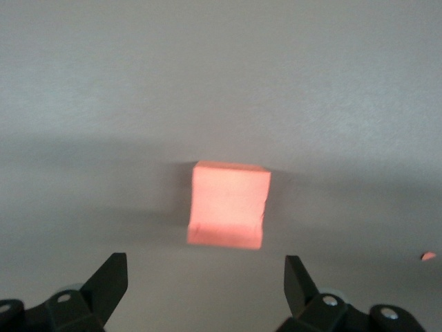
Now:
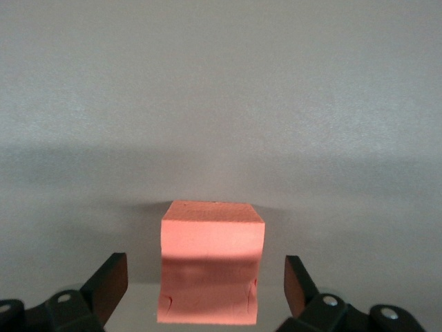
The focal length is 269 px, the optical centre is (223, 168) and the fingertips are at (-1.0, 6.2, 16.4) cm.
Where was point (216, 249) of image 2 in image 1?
[233, 190]
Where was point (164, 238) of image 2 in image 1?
[194, 182]
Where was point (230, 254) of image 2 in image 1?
[243, 194]
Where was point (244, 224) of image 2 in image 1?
[254, 173]
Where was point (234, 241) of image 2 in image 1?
[247, 185]
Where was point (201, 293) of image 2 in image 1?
[220, 223]
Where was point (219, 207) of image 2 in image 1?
[235, 165]
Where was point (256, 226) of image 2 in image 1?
[264, 175]
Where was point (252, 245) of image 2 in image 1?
[261, 188]
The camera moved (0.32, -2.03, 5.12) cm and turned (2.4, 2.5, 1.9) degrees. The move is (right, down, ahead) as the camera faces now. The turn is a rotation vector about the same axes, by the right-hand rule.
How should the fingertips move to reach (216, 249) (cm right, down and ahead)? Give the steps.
In image 1: (233, 190)
Lens distortion: small
With the camera's turn undone = (233, 190) rotated by (-2.4, -2.5, -1.9) degrees = (222, 201)
Parallax in y = 201 − 249 = -48 px
Pixels from centre = 201 − 168 = 33 px
Depth = (focal length × move down − pixels from centre × move ahead) / parallax = (269 × (-2.03) − 33 × 5.12) / (-48) = (-546.07 − 168.96) / (-48) = -715.03 / (-48) = 14.9 cm
Right of the camera = (x − centre x) × depth / focal length = (216 − 223) × 14.9 / 269 = -0.4 cm
Down from the camera = (y − centre y) × depth / focal length = (249 − 168) × 14.9 / 269 = 4.5 cm
Offset = (right, down, depth) − fingertips = (-0.4, 4.5, 14.9) − (-1.0, 6.2, 16.4) = (0.6, -1.7, -1.5) cm
Is that point where the fingertips would close? no
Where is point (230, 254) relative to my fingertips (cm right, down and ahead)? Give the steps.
In image 1: (243, 194)
Lens distortion: small
With the camera's turn undone = (243, 194) rotated by (-2.4, -2.5, -1.9) degrees = (232, 205)
Parallax in y = 205 − 254 = -49 px
Pixels from centre = 205 − 168 = 37 px
Depth = (focal length × move down − pixels from centre × move ahead) / parallax = (269 × (-2.03) − 37 × 5.12) / (-49) = (-546.07 − 189.44) / (-49) = -735.51 / (-49) = 15.0 cm
Right of the camera = (x − centre x) × depth / focal length = (230 − 223) × 15.0 / 269 = 0.4 cm
Down from the camera = (y − centre y) × depth / focal length = (254 − 168) × 15.0 / 269 = 4.8 cm
Offset = (right, down, depth) − fingertips = (0.4, 4.8, 15.0) − (-1.0, 6.2, 16.4) = (1.4, -1.4, -1.4) cm
Is that point where the fingertips would close? maybe
